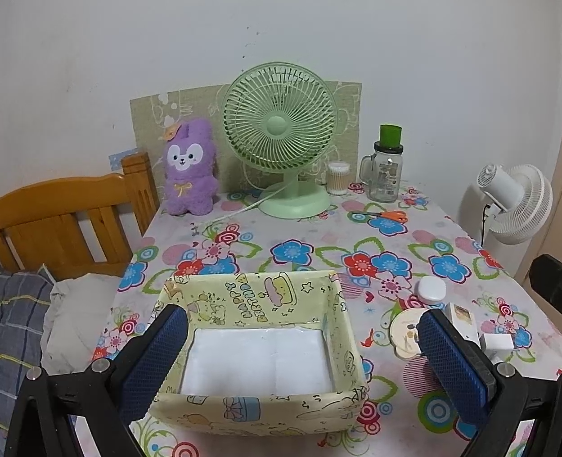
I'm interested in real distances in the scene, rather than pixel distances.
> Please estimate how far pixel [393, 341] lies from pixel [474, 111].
around 80.3 cm
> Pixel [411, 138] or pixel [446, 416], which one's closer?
pixel [446, 416]
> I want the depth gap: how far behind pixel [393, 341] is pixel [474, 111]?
around 36.8 cm
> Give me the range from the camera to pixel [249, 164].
around 53.8 cm
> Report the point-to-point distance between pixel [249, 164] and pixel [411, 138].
around 49.9 cm
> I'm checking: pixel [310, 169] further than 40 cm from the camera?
yes
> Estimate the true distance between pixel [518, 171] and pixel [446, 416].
around 87.2 cm
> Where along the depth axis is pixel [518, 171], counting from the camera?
around 67.0 cm
